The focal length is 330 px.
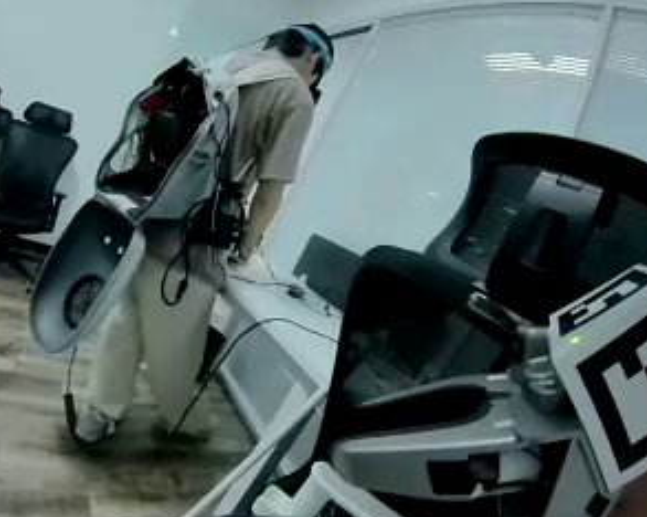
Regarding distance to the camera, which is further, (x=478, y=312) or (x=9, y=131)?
(x=9, y=131)

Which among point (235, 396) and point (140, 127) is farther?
point (235, 396)

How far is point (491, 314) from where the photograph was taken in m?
0.307

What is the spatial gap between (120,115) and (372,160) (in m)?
1.953

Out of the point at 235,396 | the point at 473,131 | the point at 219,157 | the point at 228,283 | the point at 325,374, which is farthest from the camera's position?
the point at 235,396

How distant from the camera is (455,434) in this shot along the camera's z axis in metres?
0.145

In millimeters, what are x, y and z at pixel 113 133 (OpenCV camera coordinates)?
(-1546, -1056, 2316)

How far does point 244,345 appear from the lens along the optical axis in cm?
190.8

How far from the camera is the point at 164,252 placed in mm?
899

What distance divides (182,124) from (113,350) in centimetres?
75.6

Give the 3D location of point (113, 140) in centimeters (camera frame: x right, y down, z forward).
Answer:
(-155.5, -100.8, 233.0)

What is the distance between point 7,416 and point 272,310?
105.9cm

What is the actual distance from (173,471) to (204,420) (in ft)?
1.049

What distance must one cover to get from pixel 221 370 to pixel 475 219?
188.1 cm

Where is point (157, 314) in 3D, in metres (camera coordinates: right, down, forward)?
(-0.511, 0.158, 0.945)

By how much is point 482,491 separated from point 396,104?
1904 mm

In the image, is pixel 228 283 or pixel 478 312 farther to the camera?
pixel 228 283

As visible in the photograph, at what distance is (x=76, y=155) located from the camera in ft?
7.158

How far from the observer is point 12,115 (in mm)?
1810

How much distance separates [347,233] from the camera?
166.9 centimetres

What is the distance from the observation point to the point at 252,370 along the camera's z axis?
5.860ft

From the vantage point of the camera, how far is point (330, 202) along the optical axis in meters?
1.823

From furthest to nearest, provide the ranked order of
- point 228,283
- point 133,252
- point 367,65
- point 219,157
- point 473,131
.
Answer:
point 367,65
point 473,131
point 228,283
point 219,157
point 133,252
